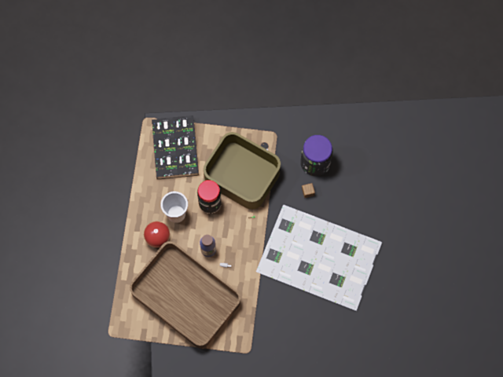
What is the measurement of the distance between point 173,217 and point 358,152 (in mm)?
577

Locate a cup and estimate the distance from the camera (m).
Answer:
(174, 206), 3.078 m

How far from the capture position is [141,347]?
3667 mm

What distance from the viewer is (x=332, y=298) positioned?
9.846 feet

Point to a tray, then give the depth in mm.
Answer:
(185, 294), 3000 mm

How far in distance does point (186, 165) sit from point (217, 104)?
884 millimetres

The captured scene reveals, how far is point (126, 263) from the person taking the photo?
9.941 feet

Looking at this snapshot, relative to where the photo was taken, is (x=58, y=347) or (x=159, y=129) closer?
(x=159, y=129)

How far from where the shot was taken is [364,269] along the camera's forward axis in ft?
9.932

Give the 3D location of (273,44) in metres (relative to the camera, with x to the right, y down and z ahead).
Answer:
(0.080, -0.535, 4.019)

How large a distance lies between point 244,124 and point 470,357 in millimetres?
920

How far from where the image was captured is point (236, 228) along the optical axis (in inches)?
120.59

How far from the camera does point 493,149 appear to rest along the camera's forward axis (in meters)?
3.142

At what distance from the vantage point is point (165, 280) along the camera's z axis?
3.012 metres

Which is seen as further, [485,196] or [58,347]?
[58,347]

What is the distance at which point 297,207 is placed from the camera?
3.085 m

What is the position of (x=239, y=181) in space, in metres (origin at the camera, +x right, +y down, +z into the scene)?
(-0.035, -0.021, 3.103)

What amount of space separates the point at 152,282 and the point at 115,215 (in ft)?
2.763

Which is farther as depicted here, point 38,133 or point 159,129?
point 38,133
